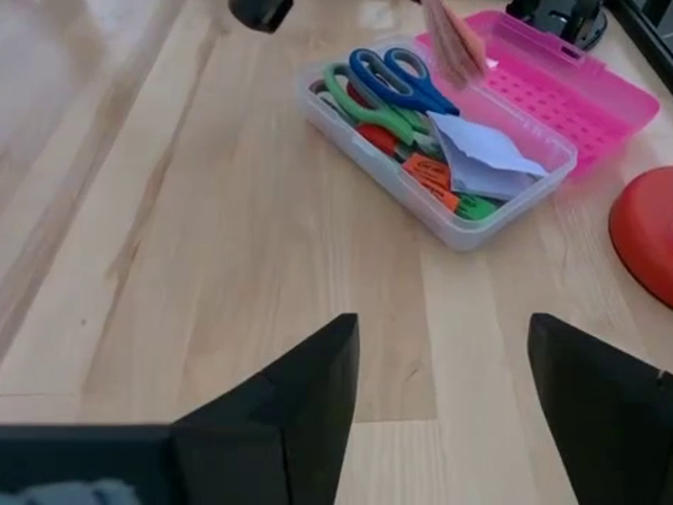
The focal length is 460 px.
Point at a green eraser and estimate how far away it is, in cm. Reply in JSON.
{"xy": [473, 209], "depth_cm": 31.2}
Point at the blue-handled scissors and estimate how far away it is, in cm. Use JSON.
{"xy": [407, 91], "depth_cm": 37.3}
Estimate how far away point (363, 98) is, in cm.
37.1
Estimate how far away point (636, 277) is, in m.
0.326
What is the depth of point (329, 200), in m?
0.342
